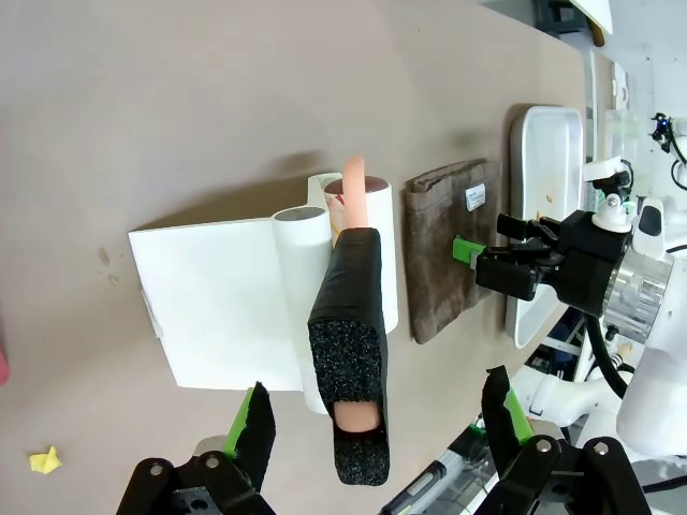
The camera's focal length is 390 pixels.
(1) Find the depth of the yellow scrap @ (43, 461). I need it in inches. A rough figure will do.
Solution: 7
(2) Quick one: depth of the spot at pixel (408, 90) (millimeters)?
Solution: 312
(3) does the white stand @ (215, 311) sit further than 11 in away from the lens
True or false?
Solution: False
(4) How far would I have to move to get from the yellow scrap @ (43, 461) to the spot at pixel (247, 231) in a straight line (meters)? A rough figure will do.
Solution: 0.20
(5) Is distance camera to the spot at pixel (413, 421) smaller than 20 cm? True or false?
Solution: False
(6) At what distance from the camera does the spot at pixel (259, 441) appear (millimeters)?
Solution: 109
